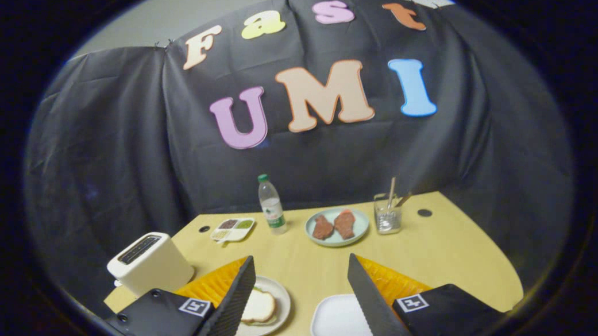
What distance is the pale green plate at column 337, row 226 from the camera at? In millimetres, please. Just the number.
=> 563
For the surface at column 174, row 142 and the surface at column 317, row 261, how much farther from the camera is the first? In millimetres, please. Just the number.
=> 427
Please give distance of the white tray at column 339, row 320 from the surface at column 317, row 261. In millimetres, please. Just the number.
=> 218
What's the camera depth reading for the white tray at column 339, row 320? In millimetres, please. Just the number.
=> 231
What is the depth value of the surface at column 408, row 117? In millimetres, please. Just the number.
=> 607
